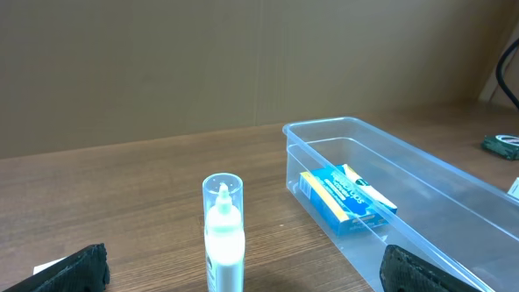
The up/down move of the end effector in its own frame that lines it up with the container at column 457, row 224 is 13.3 centimetres down.
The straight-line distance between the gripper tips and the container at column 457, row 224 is 32.7 centimetres.
